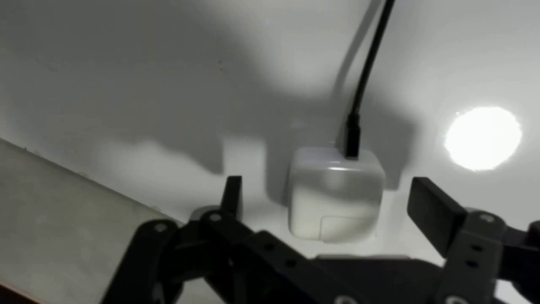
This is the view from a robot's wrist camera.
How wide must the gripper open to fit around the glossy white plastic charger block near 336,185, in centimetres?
About 4.6 cm.
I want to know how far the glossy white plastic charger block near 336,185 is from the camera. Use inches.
About 6.1 in.
